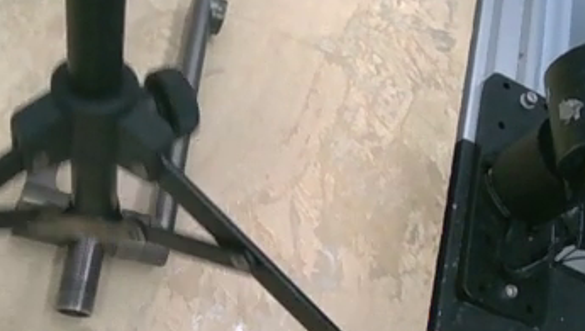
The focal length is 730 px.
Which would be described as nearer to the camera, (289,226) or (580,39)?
(289,226)

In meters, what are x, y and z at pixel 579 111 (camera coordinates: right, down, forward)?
(0.168, -0.031, 0.442)

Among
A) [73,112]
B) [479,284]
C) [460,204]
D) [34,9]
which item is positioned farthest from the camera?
[460,204]

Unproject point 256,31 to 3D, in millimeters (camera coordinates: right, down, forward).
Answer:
(-26, -93, 526)

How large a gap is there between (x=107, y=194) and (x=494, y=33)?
0.482 meters

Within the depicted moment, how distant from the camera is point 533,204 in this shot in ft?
1.656

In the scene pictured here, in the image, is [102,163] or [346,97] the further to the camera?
[346,97]

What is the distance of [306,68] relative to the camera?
53.0cm

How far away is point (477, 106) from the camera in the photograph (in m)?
0.582

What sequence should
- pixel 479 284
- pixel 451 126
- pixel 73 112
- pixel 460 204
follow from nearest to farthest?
pixel 73 112 → pixel 479 284 → pixel 460 204 → pixel 451 126

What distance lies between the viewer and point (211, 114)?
0.478 meters

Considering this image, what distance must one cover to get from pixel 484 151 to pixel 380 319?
16.6 cm

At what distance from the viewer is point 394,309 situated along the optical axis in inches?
18.52

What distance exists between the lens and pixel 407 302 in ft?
1.569

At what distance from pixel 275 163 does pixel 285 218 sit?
0.126 feet

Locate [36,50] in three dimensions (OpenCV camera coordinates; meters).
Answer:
(-0.155, -0.069, 0.444)

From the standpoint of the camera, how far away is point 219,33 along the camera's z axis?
0.511m

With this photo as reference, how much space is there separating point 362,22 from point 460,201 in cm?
15.6

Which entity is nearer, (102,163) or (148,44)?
(102,163)

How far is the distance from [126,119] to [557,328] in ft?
1.345

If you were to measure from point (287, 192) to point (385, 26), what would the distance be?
18.1 cm

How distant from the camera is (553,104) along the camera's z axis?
465 millimetres

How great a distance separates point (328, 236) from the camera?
474 millimetres
